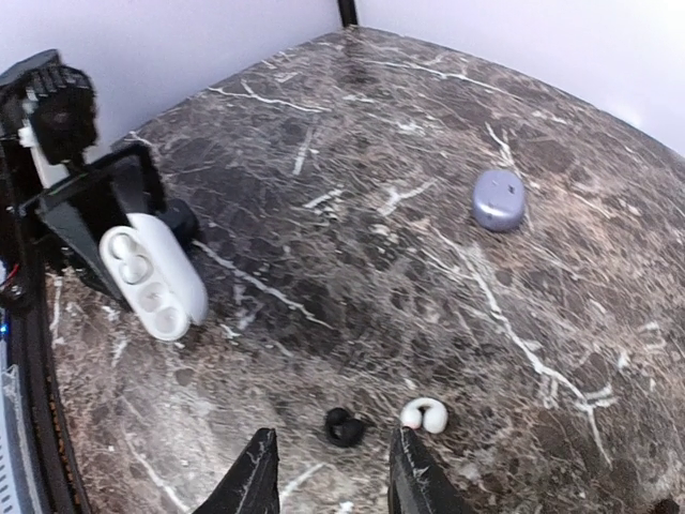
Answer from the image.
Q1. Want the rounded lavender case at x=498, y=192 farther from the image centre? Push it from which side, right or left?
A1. left

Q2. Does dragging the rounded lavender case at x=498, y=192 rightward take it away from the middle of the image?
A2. yes

